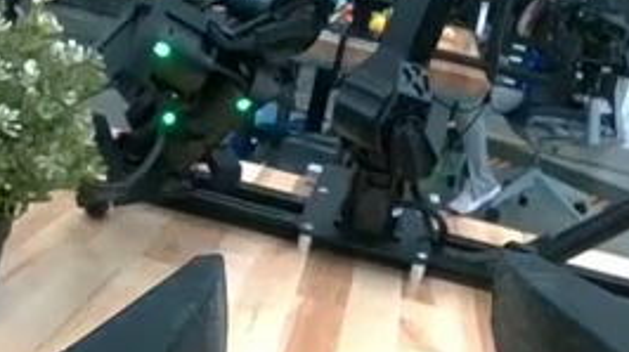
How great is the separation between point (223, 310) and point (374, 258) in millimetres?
677

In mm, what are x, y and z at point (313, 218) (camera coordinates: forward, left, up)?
(775, 3, -42)

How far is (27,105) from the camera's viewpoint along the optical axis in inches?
16.99

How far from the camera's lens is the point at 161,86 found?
58.2 centimetres

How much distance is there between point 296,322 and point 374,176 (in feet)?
0.566

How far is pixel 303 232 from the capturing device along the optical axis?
767 millimetres

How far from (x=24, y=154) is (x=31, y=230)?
0.262 meters

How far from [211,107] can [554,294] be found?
52.8 centimetres

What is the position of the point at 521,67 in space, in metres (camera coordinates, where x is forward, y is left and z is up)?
(2.723, -0.726, 0.386)

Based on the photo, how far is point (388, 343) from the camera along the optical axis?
0.632 m

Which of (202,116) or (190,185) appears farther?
(190,185)

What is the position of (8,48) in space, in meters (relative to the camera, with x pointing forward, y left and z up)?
(0.431, 0.177, 0.074)

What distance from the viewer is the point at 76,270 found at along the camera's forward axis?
0.622 metres

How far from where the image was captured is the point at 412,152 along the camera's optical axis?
702 mm

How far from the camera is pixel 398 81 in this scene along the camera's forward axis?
0.678m

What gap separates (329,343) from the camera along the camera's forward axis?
609 mm

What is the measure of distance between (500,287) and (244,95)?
0.509 m

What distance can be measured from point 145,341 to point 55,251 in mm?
605

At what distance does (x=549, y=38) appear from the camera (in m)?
2.549
